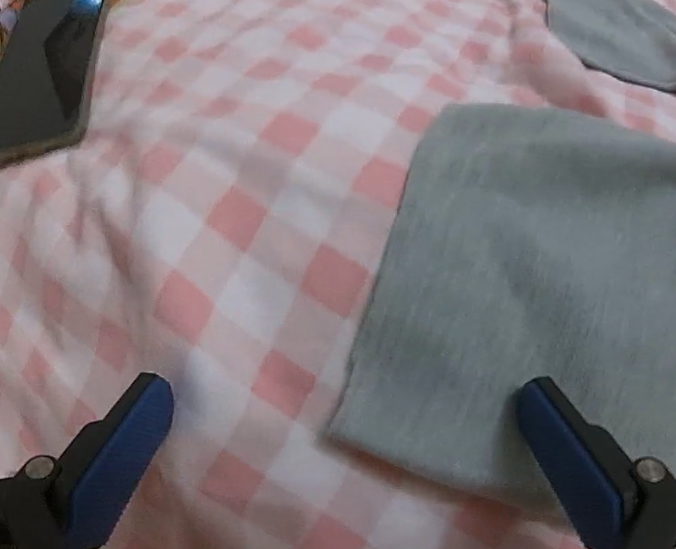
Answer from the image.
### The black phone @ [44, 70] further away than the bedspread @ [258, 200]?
yes

